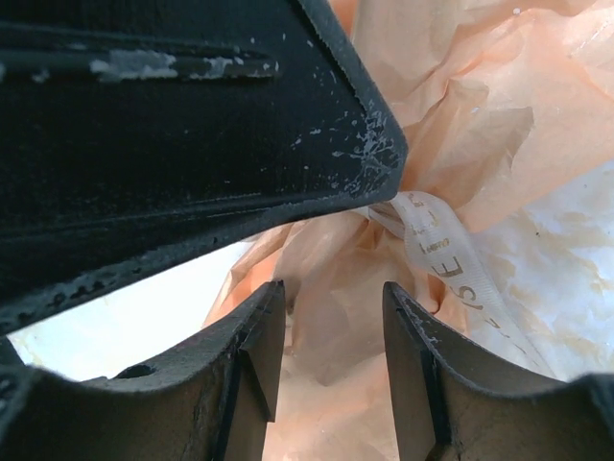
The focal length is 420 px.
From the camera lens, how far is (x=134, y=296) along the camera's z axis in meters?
0.244

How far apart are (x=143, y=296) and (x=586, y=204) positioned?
9.22 inches

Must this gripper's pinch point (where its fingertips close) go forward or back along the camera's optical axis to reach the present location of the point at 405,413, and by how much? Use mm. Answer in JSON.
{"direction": "back", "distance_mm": 53}

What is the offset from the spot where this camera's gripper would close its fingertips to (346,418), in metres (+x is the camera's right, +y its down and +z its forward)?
(0.007, 0.051, 0.010)

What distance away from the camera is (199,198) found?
6.2cm

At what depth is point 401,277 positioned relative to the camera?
150mm

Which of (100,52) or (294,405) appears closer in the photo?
(100,52)

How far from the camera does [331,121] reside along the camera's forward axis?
7.0cm

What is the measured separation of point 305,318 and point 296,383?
24 mm

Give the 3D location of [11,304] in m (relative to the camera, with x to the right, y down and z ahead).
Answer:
(-0.033, 0.008, 0.048)

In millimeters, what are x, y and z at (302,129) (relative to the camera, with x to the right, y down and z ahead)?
(-1, -16, 67)

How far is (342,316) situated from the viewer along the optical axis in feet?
0.504

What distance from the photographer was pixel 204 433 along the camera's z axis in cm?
6.3

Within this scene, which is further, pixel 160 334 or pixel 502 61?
pixel 160 334

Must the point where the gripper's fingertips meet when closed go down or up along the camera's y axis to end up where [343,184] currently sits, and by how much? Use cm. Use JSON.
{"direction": "up", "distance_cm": 3.0}

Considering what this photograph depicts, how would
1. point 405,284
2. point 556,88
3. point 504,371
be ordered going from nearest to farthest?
point 504,371, point 556,88, point 405,284

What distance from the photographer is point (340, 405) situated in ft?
0.515

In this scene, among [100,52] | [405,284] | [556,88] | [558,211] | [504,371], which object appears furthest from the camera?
[558,211]

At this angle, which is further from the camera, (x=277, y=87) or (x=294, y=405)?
(x=294, y=405)

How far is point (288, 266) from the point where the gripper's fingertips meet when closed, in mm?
17

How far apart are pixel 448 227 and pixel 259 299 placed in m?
0.062

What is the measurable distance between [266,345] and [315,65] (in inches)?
2.86

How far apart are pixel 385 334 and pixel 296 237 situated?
0.045 m

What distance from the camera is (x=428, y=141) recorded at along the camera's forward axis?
0.131m

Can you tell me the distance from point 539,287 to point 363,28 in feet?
0.465

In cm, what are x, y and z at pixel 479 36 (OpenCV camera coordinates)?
(5.0, -5.7, 11.7)

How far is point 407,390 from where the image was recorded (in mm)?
93
